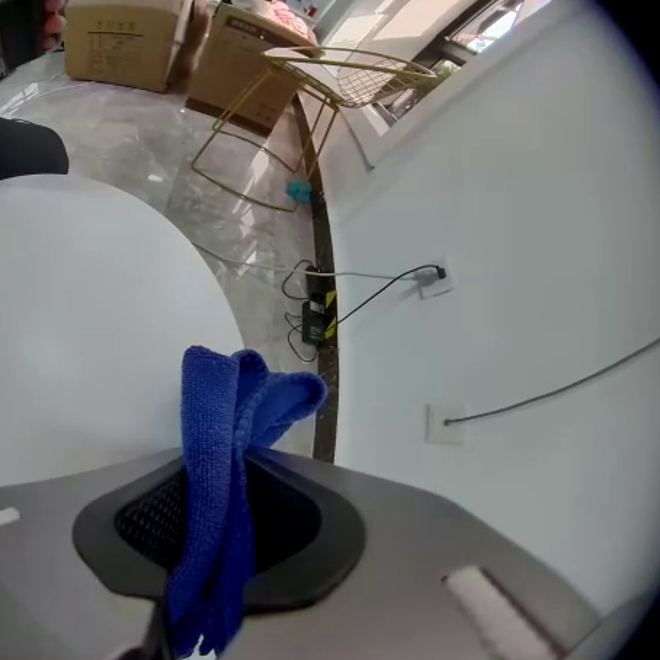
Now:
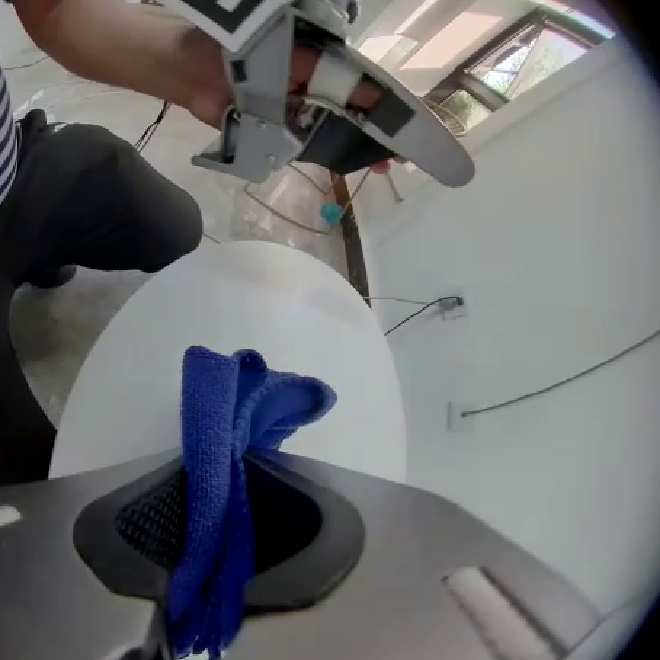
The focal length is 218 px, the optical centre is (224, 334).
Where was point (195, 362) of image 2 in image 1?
on the gripper
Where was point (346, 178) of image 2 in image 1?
[317, 151]
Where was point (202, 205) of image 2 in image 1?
[135, 183]
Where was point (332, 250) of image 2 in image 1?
[296, 230]
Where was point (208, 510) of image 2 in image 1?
on the gripper
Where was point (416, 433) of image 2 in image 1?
[385, 442]
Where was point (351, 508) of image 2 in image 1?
on the gripper
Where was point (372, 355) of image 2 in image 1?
[176, 312]
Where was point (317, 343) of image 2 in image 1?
[44, 288]
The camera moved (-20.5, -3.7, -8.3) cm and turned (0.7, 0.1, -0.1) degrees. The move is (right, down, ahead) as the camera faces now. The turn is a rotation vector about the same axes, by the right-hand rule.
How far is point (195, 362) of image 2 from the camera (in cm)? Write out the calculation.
In image 1: it moves with the camera, so can't triangulate
Depth by eye ≈ 8.8 cm
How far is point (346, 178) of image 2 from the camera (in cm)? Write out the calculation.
In image 1: (317, 151)
Lens distortion: too large to triangulate
Depth by eye ≈ 100.6 cm
